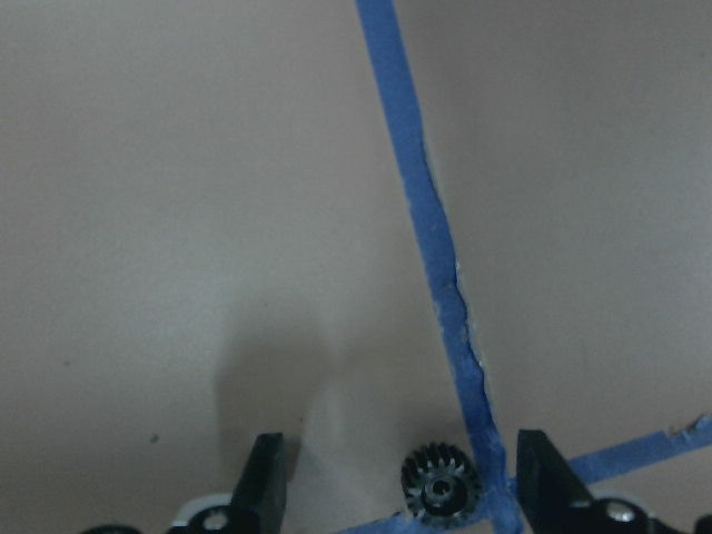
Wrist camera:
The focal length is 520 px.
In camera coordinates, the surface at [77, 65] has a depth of fourteen centimetres.
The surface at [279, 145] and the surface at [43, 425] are eleven centimetres apart.
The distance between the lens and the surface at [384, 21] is fourteen centimetres.
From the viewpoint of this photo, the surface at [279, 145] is fourteen centimetres away.
